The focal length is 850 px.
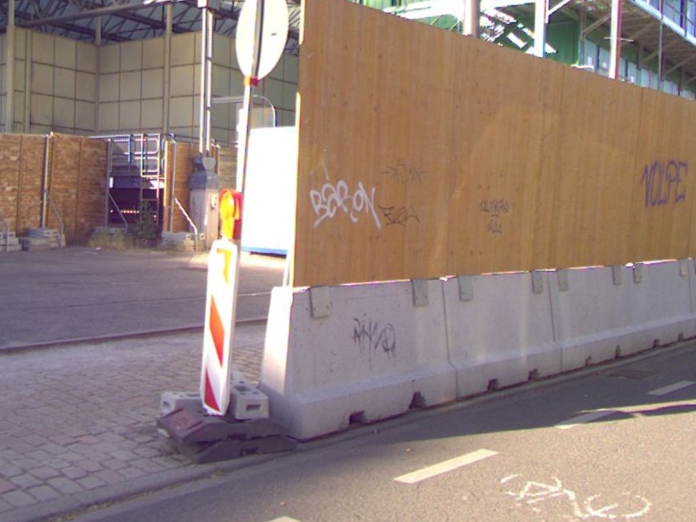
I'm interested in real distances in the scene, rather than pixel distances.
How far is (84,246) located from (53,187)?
5.47 ft

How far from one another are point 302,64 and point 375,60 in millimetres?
886

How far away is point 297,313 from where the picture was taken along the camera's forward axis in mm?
5913

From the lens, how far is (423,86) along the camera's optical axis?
6981mm

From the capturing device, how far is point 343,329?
20.7 ft

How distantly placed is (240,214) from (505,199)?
3590mm

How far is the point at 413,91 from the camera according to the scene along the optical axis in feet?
22.6

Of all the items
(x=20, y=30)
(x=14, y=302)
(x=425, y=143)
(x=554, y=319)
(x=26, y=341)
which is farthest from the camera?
(x=20, y=30)

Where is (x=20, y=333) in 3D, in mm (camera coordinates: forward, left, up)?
(8348, 3348, -735)

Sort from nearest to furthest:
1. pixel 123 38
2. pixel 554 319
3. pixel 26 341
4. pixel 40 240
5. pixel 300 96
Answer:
pixel 300 96, pixel 26 341, pixel 554 319, pixel 40 240, pixel 123 38

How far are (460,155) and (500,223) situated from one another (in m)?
0.95

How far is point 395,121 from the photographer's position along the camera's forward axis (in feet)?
22.1

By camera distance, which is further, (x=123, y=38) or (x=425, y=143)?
(x=123, y=38)

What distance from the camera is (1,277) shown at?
480 inches

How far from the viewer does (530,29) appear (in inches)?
842

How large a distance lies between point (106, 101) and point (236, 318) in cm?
2231

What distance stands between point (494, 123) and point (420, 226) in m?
1.45

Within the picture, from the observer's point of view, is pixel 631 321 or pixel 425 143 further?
pixel 631 321

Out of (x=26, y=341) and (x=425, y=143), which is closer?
(x=425, y=143)

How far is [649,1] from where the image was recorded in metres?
25.1

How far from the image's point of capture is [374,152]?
21.5 ft

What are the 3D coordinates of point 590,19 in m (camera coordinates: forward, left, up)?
(20.88, -5.52, 5.43)

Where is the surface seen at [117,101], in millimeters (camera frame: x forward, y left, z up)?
(25746, 7227, 4833)
